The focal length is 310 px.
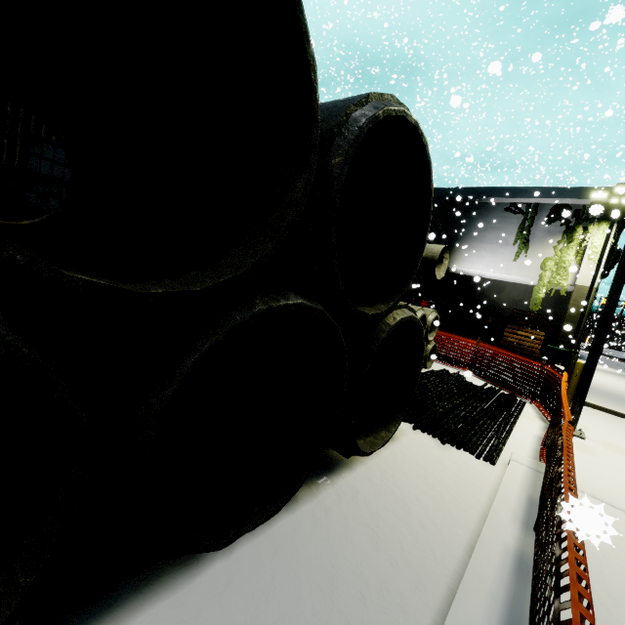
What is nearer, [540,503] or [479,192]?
[540,503]

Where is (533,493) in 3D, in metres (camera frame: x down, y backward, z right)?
(2.09, -3.61, 2.55)

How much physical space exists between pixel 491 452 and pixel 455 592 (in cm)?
271

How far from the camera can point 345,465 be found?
361 cm

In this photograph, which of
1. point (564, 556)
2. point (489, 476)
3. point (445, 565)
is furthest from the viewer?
point (489, 476)

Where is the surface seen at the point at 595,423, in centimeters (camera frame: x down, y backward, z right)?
(280, -790, 715)

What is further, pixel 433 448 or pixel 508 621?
pixel 433 448

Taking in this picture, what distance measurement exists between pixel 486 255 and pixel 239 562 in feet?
82.0

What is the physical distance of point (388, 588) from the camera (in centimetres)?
221

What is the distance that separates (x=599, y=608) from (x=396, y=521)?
4.73 feet

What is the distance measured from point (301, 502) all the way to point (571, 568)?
2201mm

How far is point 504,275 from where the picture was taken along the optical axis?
886 inches

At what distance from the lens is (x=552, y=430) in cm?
460

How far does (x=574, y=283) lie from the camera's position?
1948 cm

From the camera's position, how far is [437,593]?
2.27 m

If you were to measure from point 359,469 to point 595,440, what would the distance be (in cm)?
617

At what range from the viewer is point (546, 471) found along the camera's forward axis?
348cm

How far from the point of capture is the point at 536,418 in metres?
7.18

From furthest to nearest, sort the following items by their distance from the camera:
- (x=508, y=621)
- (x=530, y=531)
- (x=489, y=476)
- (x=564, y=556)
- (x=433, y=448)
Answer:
(x=433, y=448) > (x=489, y=476) > (x=530, y=531) > (x=564, y=556) > (x=508, y=621)

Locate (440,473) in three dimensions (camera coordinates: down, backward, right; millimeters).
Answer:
(1987, -3865, 1588)

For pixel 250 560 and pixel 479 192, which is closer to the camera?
pixel 250 560

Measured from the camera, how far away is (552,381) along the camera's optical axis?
7.44 m

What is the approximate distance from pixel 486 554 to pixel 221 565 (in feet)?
6.84
